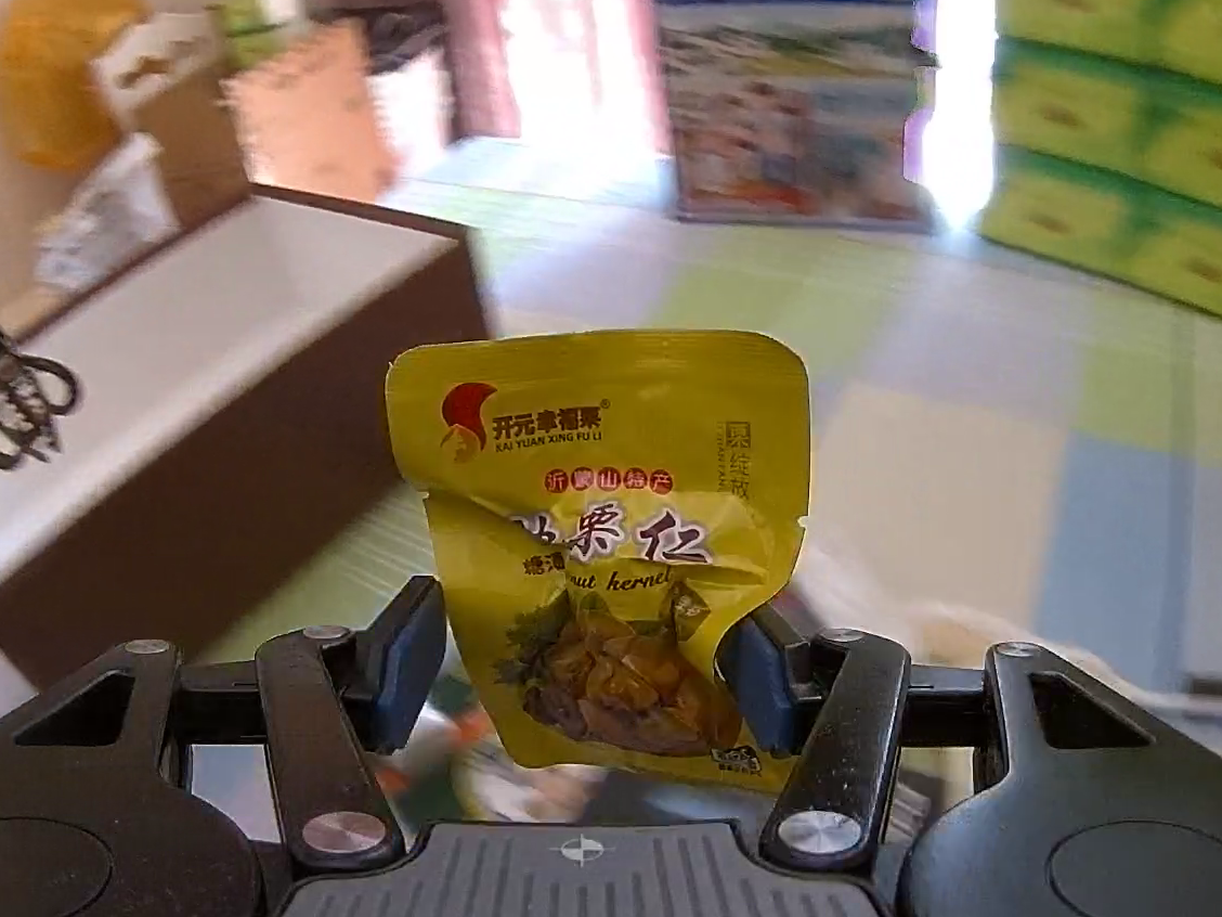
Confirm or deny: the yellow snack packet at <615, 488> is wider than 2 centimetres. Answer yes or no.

Yes.

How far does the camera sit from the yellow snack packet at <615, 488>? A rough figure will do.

12 centimetres.

